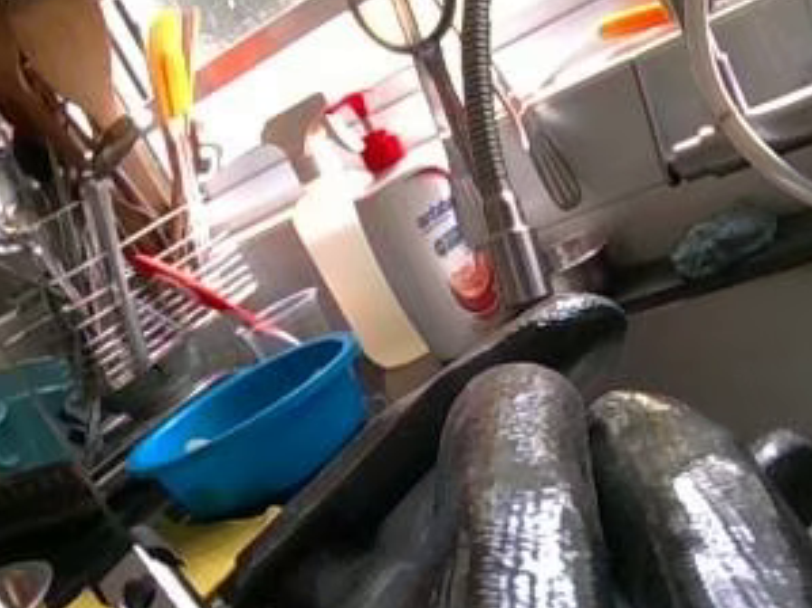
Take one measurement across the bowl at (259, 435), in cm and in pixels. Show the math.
Physical span ~ 13.3 cm
Endpoints: (171, 495), (354, 373)
Span in pixels = sqrt((354 - 171)**2 + (495 - 373)**2) = 220 px
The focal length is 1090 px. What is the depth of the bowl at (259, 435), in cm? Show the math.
Distance from the camera = focal length * physical span / span in pixels = 1090 * 13.3 / 220 = 65.9 cm
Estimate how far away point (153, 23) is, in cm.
77.2
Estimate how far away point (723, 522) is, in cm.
7.1
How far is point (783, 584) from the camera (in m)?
0.066
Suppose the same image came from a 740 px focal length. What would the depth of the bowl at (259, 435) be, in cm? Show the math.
Distance from the camera = focal length * physical span / span in pixels = 740 * 13.3 / 220 = 44.7 cm
